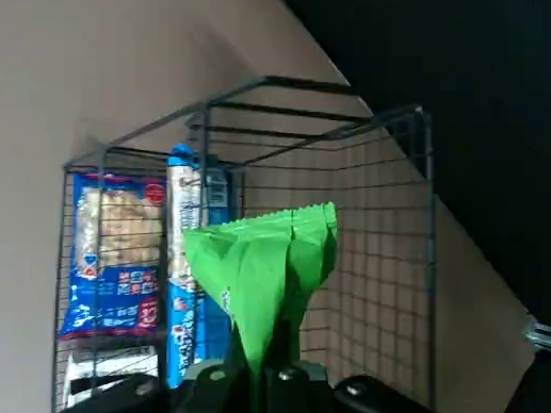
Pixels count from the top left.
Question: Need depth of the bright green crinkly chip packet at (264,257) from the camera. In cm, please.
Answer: 14.1

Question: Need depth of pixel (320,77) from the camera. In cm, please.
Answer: 66.5

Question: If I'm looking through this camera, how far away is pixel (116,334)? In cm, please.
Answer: 51.3

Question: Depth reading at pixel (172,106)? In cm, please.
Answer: 57.6

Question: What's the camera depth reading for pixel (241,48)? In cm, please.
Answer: 61.6

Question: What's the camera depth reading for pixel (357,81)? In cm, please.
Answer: 66.7

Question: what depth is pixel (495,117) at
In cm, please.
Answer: 52.9

